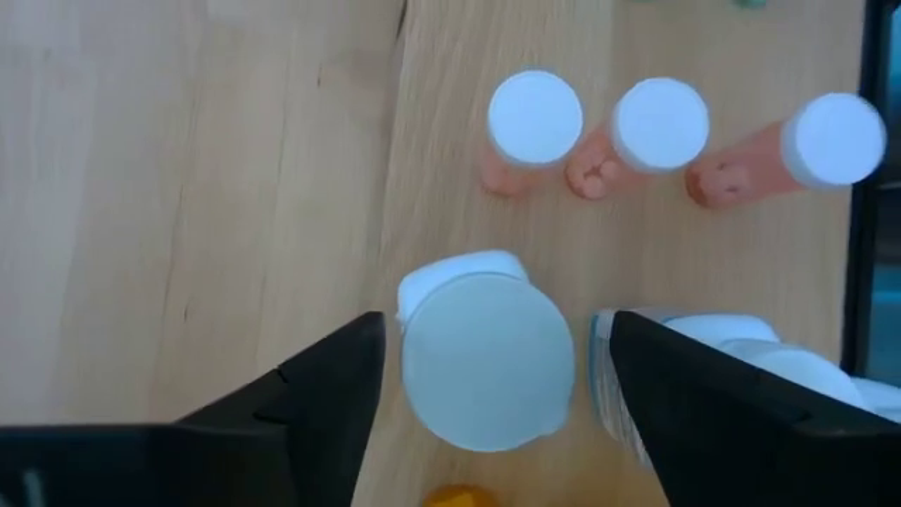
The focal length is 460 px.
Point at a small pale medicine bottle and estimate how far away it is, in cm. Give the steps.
Location: (649, 141)
Endpoints: (611, 118), (665, 173)
Apparent size = √((665 - 611)² + (173 - 118)²) = 77 px
True size ≈ 2.2 cm
Depth = focal length × true size / apparent size = 460 × 2.2 / 77 = 13.1 cm
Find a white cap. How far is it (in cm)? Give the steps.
Location: (532, 107)
Endpoints: (487, 119), (582, 119)
Apparent size = 582 - 487 = 95 px
True size ≈ 2.6 cm
Depth = focal length × true size / apparent size = 460 × 2.6 / 95 = 12.6 cm
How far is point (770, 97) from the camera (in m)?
0.196
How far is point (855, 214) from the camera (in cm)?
23.6
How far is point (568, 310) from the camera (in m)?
0.187
